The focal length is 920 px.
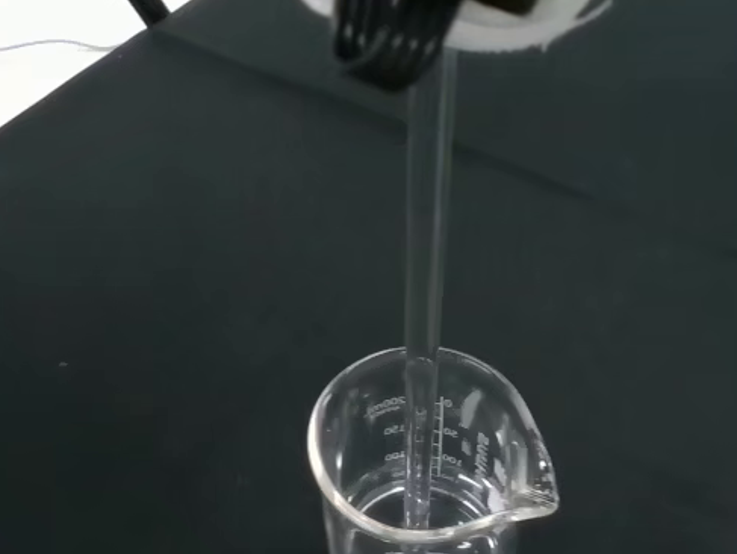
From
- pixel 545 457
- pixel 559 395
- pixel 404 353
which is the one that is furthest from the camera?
pixel 559 395

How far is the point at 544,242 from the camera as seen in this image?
1.530 feet

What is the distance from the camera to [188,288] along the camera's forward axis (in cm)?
45.0

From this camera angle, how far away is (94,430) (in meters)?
0.39

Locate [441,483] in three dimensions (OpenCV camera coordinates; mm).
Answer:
(26, 76, 339)

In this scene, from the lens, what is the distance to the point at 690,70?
22.28 inches

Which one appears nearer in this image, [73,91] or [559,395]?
[559,395]

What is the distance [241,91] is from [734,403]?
0.33m

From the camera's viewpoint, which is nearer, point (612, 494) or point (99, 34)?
point (612, 494)

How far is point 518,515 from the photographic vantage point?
255mm

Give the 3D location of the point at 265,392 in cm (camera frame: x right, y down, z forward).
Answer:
(-4.5, 5.1, 40.6)

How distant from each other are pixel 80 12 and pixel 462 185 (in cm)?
173.5

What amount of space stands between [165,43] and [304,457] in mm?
330

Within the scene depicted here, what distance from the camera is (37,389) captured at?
16.11 inches

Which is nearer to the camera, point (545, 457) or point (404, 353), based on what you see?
point (545, 457)

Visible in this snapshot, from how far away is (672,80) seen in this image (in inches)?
22.01

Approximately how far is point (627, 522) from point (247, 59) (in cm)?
36.6

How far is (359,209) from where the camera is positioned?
48.6 centimetres

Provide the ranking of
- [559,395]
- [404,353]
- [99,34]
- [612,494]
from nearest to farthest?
[404,353], [612,494], [559,395], [99,34]

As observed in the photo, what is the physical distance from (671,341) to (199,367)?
21.3cm

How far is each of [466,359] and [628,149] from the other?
26.9 centimetres

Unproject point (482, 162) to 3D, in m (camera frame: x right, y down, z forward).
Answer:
(0.063, -0.063, 0.510)

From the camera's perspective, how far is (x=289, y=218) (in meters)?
0.48
